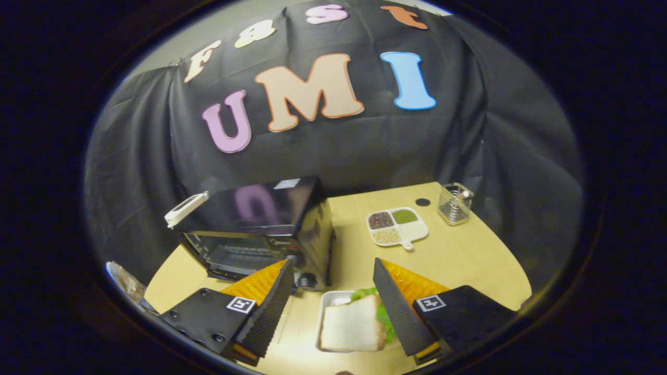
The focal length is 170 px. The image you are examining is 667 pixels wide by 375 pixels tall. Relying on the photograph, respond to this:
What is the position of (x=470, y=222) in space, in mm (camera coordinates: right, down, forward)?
(373, 91, 366)

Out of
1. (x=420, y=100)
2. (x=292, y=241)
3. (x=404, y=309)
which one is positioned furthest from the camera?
(x=420, y=100)

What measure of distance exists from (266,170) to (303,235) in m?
0.579

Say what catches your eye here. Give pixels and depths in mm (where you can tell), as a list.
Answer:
- sandwich [351, 327]
- toaster oven [261, 229]: 219 mm
- small white tray [326, 301]: 240 mm

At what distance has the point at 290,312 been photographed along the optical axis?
0.243 m

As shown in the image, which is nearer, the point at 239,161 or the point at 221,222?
the point at 221,222

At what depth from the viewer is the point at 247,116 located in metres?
0.570

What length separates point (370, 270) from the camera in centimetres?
32.1

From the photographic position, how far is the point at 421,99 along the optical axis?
0.486m

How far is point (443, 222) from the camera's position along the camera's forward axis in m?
0.401

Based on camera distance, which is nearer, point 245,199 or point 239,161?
point 245,199

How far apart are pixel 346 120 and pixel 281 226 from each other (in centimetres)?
50.5

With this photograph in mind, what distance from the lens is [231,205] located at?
0.308 metres

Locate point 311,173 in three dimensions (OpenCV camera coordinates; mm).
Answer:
(-105, -97, 689)

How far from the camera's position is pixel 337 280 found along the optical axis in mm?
308

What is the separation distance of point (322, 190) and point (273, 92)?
494mm

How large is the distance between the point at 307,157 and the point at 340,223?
0.336 m

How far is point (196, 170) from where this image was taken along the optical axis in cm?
72.2
